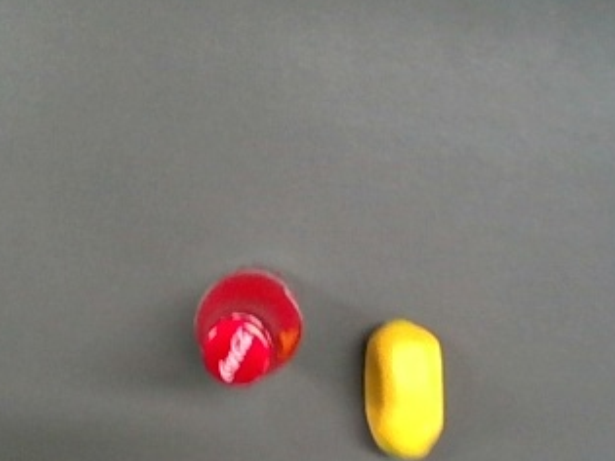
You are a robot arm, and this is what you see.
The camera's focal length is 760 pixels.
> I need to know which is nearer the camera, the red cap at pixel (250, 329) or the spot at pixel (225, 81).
The red cap at pixel (250, 329)
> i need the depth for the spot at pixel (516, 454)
474 mm
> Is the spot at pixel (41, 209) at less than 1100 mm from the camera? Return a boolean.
True
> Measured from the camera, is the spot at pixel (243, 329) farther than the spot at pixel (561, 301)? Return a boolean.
False
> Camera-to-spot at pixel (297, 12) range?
472 mm
